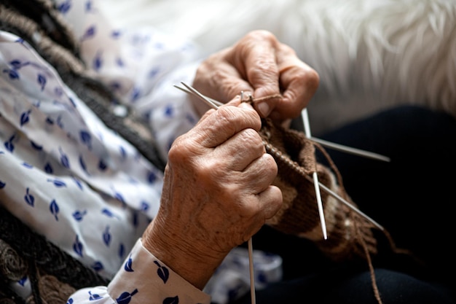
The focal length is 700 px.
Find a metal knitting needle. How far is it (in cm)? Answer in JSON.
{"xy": [315, 139], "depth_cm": 57.9}
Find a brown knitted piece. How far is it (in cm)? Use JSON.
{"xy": [305, 197], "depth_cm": 54.3}
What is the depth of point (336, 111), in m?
0.746
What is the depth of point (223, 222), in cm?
48.8
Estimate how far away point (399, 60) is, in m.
0.696
